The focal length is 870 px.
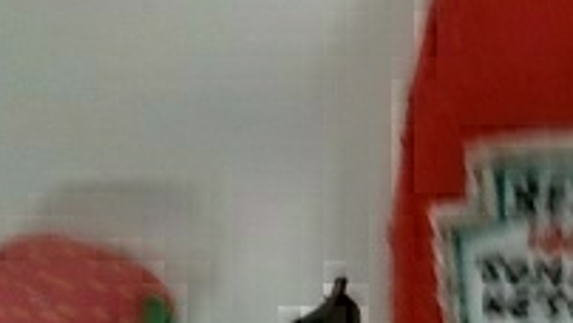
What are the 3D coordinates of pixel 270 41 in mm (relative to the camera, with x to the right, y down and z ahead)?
(-4, -33, 240)

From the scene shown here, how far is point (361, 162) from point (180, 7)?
0.065m

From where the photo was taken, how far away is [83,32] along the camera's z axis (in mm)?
246

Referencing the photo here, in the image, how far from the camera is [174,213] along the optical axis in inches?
9.55

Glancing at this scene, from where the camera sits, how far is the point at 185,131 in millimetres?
243

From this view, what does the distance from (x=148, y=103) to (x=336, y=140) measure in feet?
0.170

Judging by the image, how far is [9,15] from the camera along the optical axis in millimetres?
248

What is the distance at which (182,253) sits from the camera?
242 mm

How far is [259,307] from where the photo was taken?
0.240 metres

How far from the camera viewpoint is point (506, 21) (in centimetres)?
20.4

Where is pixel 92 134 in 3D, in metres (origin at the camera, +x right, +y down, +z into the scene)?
(-0.052, -0.007, 0.246)

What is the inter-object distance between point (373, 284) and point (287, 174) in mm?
38

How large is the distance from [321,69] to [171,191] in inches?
2.07

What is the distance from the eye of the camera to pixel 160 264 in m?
0.243

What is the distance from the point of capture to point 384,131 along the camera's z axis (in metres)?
0.237

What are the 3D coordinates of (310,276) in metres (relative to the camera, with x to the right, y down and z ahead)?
(0.007, 0.031, 0.239)
